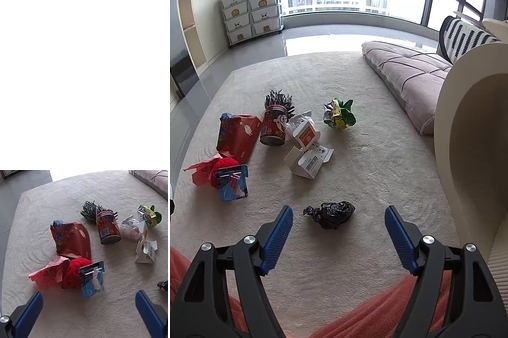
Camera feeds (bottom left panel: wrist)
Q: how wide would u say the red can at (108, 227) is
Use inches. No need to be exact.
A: Around 2 in across.
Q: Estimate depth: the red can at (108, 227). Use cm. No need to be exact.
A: 36 cm, roughly.
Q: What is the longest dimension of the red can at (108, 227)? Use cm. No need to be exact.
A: Looks like 10 cm.
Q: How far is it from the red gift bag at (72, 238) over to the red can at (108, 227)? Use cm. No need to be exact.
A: Best guess: 11 cm.
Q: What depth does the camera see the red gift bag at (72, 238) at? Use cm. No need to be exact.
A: 37 cm, roughly.
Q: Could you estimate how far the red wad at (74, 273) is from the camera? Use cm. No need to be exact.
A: Depth: 28 cm.
